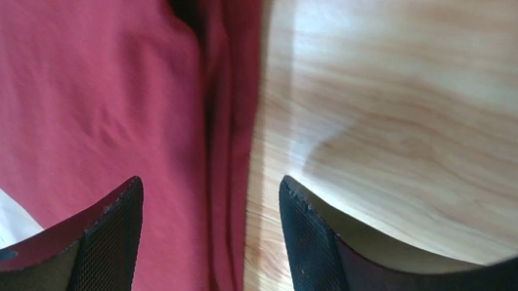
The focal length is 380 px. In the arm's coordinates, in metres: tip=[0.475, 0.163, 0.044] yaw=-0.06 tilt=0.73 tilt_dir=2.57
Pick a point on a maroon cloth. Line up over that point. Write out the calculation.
Maroon cloth: at (105, 37)
Where the gripper would land: (240, 163)
Error right in the picture ~ -0.046 m
Error up in the picture ~ 0.052 m
Picture right, in the arm's axes = (cos(yaw), sin(yaw)) = (cos(-0.06), sin(-0.06)) = (0.998, -0.060)
Picture up, in the arm's axes = (-sin(yaw), cos(yaw)) = (0.060, 0.998)
Move = error right * picture right + error up * picture up = -0.046 * (0.998, -0.060) + 0.052 * (0.060, 0.998) = (-0.043, 0.055) m
Target = tip + move = (0.475, 0.163) + (-0.043, 0.055) = (0.432, 0.218) m
Distance to move = sqrt((-0.043)**2 + 0.055**2) = 0.070 m
Lined up before the move (within 0.02 m)? 0.070 >= 0.02, so no
